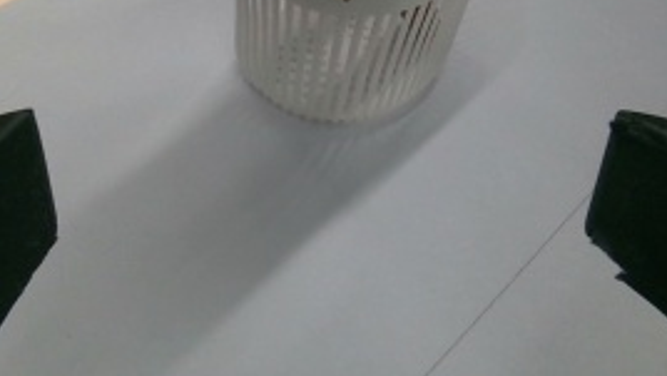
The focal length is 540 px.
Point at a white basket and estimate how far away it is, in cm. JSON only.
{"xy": [339, 58], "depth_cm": 24.0}
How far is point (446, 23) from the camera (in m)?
0.249
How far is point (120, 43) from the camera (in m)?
0.304
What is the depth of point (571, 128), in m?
0.297
